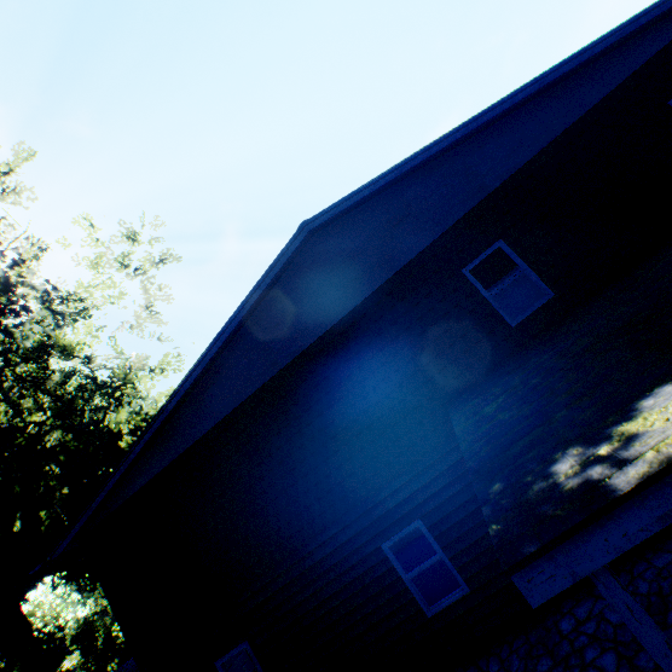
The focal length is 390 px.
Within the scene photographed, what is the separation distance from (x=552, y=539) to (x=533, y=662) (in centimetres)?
543

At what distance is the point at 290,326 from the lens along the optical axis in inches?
371

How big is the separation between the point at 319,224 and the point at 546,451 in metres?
6.71

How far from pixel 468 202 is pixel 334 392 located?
17.0ft

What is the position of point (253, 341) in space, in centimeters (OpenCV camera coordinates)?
(-204, 12, 971)

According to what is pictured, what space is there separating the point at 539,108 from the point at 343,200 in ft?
15.0

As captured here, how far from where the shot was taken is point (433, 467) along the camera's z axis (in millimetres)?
8056

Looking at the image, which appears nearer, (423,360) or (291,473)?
(423,360)

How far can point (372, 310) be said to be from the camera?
8.80 meters

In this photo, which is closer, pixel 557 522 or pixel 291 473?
pixel 557 522

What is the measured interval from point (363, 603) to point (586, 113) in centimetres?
1126

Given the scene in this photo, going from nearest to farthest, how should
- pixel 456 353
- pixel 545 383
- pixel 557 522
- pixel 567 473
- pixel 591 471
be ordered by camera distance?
pixel 557 522 → pixel 591 471 → pixel 567 473 → pixel 545 383 → pixel 456 353

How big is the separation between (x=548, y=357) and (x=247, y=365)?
6.66 meters

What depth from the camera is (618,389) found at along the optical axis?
394cm

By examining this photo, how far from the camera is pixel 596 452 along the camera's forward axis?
3.33 metres

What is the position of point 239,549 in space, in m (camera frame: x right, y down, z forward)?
(-2.25, 5.03, 9.29)

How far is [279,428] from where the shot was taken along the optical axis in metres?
9.26

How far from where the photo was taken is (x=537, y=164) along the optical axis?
7945 mm

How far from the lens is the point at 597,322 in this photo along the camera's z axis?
6.05 m

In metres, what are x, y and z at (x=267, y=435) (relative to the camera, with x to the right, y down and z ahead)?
(-1.62, 2.37, 9.34)

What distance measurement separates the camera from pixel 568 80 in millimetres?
7905

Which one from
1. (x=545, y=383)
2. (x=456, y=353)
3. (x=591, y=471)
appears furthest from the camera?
(x=456, y=353)
